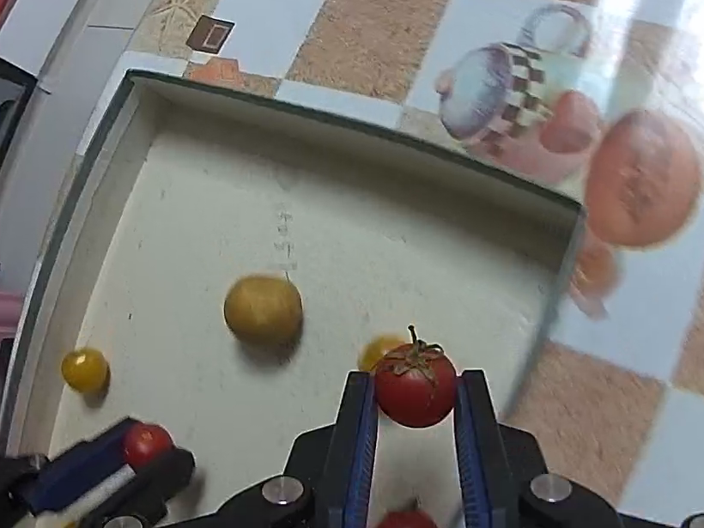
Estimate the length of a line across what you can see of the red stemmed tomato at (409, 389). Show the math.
Real size ≈ 2.0 cm
Opposite edges: (385, 414), (445, 354)
Apparent size = √((445 − 385)² + (414 − 354)²) = 85 px
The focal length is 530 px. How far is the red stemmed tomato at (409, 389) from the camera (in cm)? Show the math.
Depth = focal length × real size / apparent size = 530 × 2.0 / 85 = 12.5 cm
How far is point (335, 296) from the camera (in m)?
0.191
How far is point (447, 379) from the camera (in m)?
0.119
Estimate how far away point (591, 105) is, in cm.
18.1
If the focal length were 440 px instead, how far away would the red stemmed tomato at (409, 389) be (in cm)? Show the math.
Depth = focal length × real size / apparent size = 440 × 2.0 / 85 = 10.4 cm
